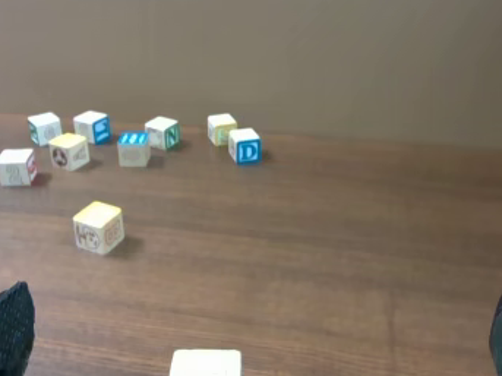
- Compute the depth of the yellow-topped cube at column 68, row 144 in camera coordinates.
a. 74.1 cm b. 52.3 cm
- b
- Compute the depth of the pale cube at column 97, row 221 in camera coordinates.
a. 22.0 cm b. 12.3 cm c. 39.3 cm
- c
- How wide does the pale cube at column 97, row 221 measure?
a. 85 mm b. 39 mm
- b
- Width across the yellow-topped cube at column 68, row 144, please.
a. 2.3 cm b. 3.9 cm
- b
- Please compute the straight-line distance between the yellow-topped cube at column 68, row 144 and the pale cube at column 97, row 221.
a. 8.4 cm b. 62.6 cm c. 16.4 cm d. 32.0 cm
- c
